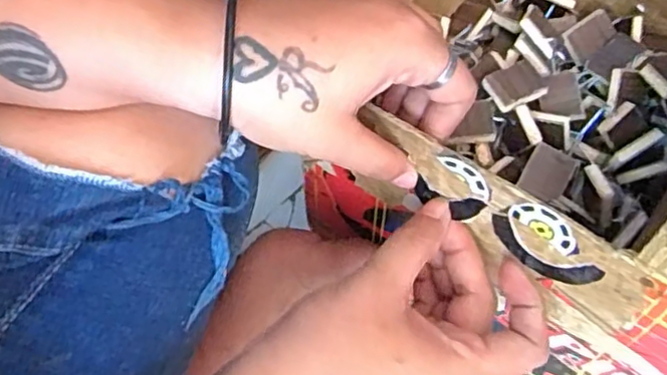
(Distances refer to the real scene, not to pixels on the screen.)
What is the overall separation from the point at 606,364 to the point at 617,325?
0.036 m

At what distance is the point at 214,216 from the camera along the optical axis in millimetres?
267

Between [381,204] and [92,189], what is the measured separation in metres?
0.146

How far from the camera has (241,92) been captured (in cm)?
22.7

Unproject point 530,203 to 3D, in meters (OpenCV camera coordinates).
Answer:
(0.078, 0.006, 0.255)

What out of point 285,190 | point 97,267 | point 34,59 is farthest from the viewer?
point 285,190

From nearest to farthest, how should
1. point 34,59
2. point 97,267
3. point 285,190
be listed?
point 34,59, point 97,267, point 285,190

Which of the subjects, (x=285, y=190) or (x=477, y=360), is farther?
(x=285, y=190)

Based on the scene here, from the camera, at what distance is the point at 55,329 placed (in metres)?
0.240

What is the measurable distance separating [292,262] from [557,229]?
152 millimetres

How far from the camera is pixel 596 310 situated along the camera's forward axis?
0.896 ft

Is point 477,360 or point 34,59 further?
point 477,360

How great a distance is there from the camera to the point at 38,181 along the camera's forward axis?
235 mm

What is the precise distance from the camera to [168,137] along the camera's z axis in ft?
0.858

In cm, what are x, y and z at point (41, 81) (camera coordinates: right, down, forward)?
(-10.3, -3.7, 22.8)

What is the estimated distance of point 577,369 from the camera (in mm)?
316

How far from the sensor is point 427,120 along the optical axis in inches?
10.78

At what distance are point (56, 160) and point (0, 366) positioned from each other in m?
0.078

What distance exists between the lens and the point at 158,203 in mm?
252

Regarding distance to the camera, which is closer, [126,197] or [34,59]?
[34,59]

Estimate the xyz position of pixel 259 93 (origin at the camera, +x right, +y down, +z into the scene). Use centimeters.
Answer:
(-2.6, -3.3, 22.7)

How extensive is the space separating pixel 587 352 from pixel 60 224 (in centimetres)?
23.5

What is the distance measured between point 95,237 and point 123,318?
0.109 ft
